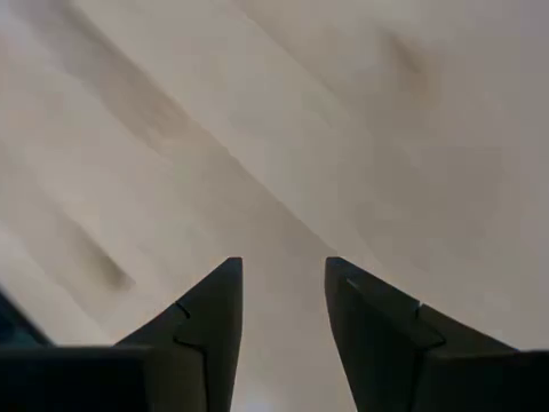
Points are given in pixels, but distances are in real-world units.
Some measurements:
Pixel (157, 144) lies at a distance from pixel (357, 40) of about one hundred two millimetres.
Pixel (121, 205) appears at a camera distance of one hundred ninety-six millimetres.
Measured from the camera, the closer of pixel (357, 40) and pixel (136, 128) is pixel (357, 40).
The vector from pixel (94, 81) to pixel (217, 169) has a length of seventy-nine millimetres.
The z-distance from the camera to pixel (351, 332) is eighty-six millimetres.
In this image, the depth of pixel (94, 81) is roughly one hundred eighty millimetres.
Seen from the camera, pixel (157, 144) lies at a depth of one hundred seventy-nine millimetres.
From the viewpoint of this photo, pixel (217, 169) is one hundred seventy-three millimetres away.
